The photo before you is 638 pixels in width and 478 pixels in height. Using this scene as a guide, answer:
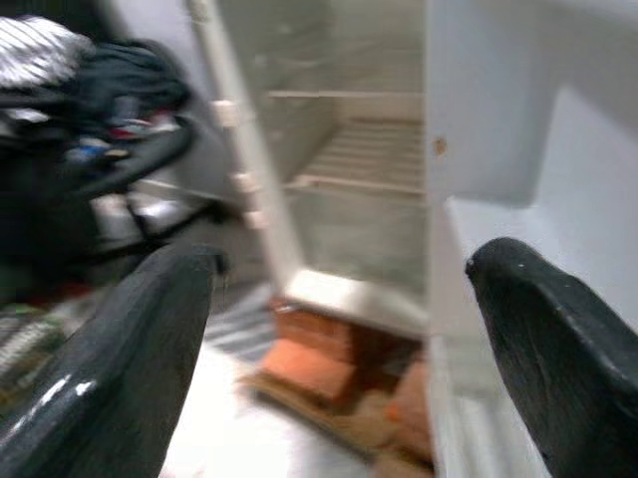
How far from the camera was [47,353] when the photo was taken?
1005 mm

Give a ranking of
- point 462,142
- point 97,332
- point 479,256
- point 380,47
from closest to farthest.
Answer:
point 97,332 < point 479,256 < point 462,142 < point 380,47

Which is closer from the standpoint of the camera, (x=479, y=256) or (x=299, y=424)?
(x=479, y=256)

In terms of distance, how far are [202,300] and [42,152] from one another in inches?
40.59

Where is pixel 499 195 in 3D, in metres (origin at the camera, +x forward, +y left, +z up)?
(0.352, -0.159, 0.036)

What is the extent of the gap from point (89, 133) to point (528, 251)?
1111mm

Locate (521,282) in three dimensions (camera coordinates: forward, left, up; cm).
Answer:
(7.7, -3.9, -0.9)

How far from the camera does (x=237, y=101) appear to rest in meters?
0.607

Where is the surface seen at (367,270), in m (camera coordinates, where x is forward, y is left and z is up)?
(0.819, -0.099, -0.069)

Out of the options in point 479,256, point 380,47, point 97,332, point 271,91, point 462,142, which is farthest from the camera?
point 380,47

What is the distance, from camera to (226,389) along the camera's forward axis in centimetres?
95.2

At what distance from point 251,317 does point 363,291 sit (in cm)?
42.2

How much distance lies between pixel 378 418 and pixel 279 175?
21.22 inches

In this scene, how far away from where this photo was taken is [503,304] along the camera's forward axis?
0.277 ft

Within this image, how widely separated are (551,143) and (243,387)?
0.853 metres

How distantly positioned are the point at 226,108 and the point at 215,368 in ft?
2.193

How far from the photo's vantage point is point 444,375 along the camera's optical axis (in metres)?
0.525

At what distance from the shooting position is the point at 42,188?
35.53 inches

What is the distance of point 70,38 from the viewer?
1.054 metres

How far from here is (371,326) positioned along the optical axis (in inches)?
30.78

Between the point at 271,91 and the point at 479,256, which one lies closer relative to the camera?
the point at 479,256

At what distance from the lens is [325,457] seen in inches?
31.78
